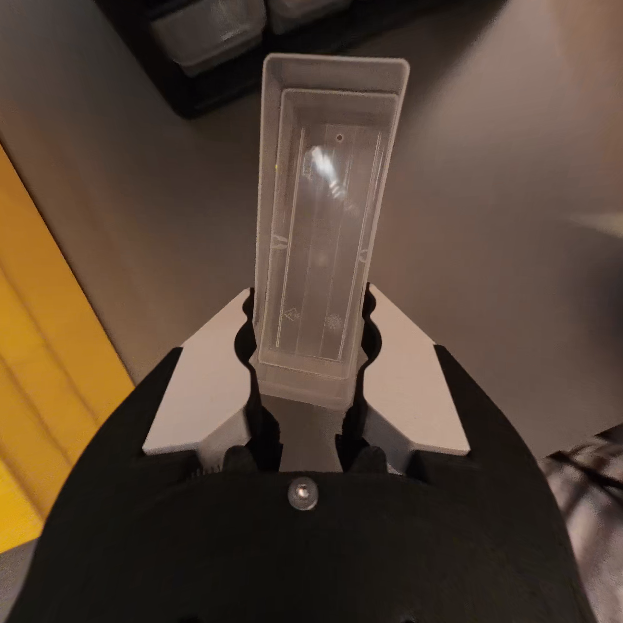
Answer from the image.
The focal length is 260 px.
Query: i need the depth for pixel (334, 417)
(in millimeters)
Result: 219 millimeters
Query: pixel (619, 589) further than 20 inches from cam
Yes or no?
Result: no
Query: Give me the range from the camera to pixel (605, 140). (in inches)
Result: 8.0 inches
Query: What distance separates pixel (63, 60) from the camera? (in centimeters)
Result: 17.4 centimeters
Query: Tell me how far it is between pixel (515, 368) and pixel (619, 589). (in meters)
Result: 0.189 meters
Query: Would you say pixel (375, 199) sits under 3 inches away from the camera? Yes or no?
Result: no
